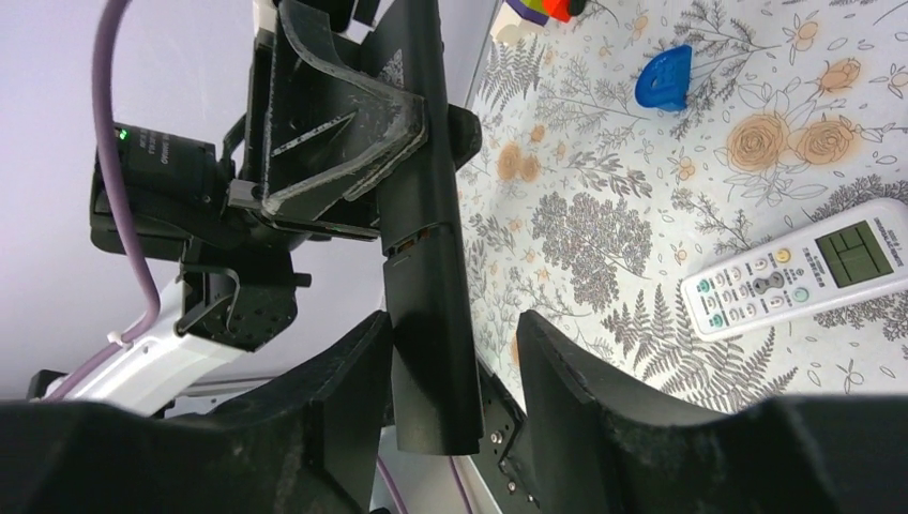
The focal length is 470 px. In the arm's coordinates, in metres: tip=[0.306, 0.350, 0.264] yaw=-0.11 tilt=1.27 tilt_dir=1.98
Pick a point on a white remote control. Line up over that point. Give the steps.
White remote control: at (830, 267)
Where the gripper would land: (455, 319)
Gap right in the image ≈ 0.017 m
Gap up in the image ≈ 0.027 m
Image right, in the arm's axes = (cos(yaw), sin(yaw)) = (cos(-0.11), sin(-0.11)) = (0.994, -0.110)
Image up, in the arm's axes = (-sin(yaw), cos(yaw)) = (0.110, 0.994)
Move = gap right * image right + gap up * image up = 0.017 * (0.994, -0.110) + 0.027 * (0.110, 0.994) = (0.020, 0.025) m
Goal = tip + move = (0.306, 0.350) + (0.020, 0.025) = (0.326, 0.375) m
Distance to move = sqrt(0.020^2 + 0.025^2) = 0.032 m
Lined up to begin with (within 0.02 m)? 0.032 >= 0.02, so no
